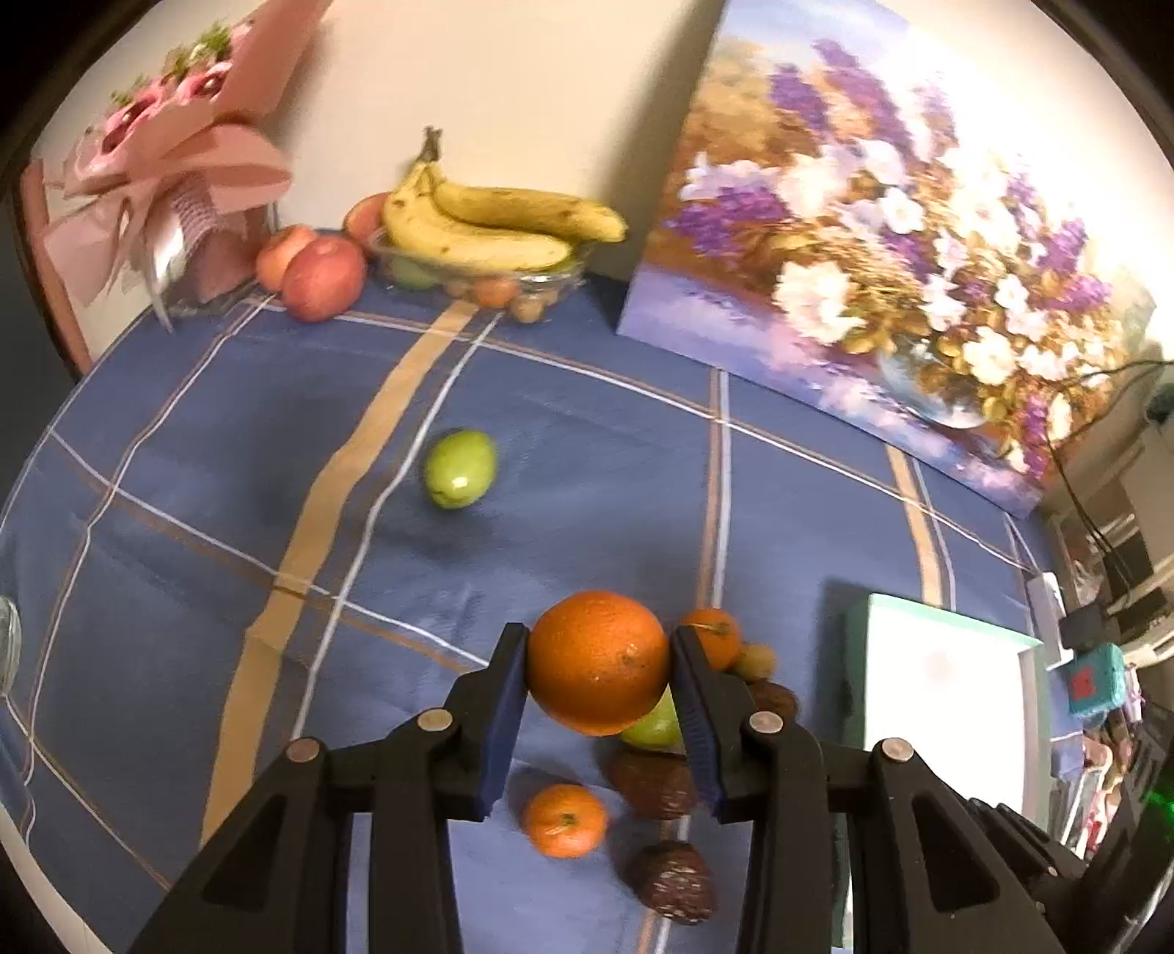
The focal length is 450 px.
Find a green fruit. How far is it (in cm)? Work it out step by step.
Location: (462, 461)
Edges: (460, 431), (460, 507)
Apparent size = 507 - 431 = 76 px
Real size ≈ 4.2 cm
Depth = focal length * real size / apparent size = 450 * 4.2 / 76 = 24.9 cm
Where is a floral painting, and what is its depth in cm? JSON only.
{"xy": [850, 243], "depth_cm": 26.8}
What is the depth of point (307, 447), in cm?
24.5
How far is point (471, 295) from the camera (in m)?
0.34
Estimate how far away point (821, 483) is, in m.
0.33
